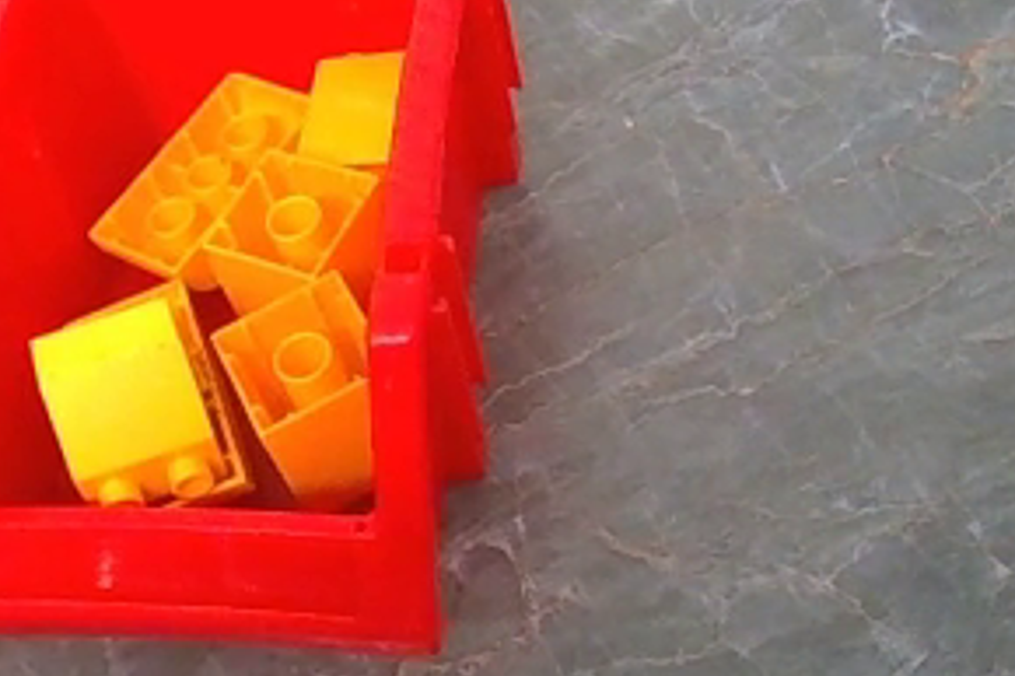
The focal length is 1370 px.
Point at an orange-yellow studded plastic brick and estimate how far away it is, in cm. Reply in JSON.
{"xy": [159, 218], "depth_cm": 35.0}
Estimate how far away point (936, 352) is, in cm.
30.5
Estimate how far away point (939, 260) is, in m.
0.32
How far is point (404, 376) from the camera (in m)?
0.25
